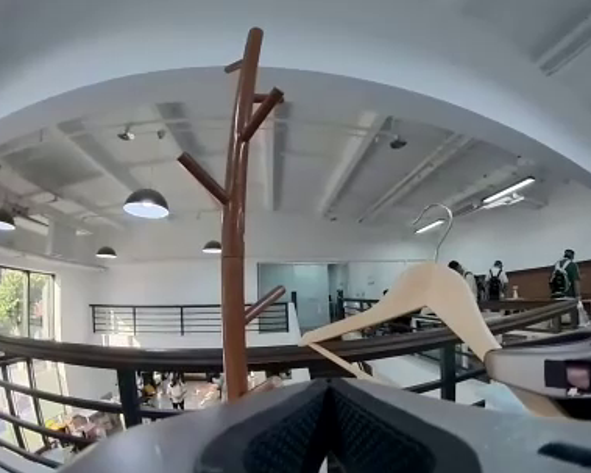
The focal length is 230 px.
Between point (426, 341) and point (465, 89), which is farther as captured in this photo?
point (465, 89)

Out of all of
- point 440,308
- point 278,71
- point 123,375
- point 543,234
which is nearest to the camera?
point 440,308

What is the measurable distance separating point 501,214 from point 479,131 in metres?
5.254

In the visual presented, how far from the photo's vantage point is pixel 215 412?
0.242 feet

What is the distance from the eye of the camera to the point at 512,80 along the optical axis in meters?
1.271

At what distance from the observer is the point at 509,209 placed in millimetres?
4486

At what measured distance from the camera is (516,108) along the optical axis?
1197 millimetres

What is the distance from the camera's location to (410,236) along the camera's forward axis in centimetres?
591.3

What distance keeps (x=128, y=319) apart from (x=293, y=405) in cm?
729.5

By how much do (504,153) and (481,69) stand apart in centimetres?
312.0

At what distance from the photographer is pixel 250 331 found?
5.558m

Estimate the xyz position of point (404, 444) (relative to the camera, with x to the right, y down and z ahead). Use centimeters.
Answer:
(3.3, 6.4, 5.1)

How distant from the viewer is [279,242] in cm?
595.5

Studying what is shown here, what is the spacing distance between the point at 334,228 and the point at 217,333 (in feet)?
13.258

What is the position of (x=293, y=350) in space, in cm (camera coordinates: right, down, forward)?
(-1.2, 41.4, 79.7)

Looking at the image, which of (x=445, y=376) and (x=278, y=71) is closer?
(x=445, y=376)

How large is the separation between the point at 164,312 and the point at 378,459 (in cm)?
680.0

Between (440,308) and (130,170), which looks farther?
(130,170)

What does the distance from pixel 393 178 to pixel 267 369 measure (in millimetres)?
4718

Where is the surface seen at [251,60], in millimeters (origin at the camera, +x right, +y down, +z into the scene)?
(-91, -344, 413)

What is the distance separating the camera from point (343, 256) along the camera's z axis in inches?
233.07

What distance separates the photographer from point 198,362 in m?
0.744

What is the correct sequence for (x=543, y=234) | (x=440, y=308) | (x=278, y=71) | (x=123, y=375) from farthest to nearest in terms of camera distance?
(x=543, y=234), (x=278, y=71), (x=123, y=375), (x=440, y=308)
